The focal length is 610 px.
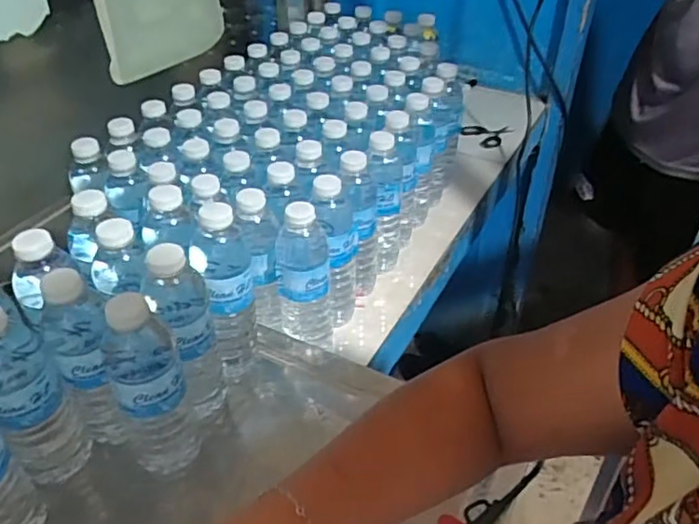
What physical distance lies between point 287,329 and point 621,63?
3.708 feet

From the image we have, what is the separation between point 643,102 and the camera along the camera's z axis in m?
1.292

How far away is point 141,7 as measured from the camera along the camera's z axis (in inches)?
31.99

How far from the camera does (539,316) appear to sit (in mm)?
2196

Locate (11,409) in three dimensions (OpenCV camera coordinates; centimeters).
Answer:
(-27.3, 11.9, 49.1)

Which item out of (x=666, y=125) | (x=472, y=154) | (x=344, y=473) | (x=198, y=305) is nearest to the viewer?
(x=344, y=473)

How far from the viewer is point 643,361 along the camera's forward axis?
301 mm

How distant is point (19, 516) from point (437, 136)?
702 millimetres

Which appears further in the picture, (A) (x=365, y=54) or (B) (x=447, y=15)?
(B) (x=447, y=15)

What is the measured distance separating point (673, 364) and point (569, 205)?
1747mm

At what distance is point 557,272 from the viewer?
6.919ft

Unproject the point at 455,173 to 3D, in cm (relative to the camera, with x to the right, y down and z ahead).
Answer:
(18.2, -15.1, 104.5)

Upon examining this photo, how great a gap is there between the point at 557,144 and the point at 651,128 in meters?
0.189

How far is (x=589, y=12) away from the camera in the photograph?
46.98 inches

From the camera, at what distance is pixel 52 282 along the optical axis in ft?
1.595

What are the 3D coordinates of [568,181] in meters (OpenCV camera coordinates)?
(0.664, -0.244, 1.841)

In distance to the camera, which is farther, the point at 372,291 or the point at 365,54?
the point at 365,54

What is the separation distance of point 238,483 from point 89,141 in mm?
444

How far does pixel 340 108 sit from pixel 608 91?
95.2 cm

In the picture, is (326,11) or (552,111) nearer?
(326,11)

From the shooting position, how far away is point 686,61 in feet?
3.856

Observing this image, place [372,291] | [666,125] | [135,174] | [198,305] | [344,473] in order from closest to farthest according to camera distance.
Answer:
[344,473], [198,305], [135,174], [372,291], [666,125]

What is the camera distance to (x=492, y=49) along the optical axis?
4.277 ft
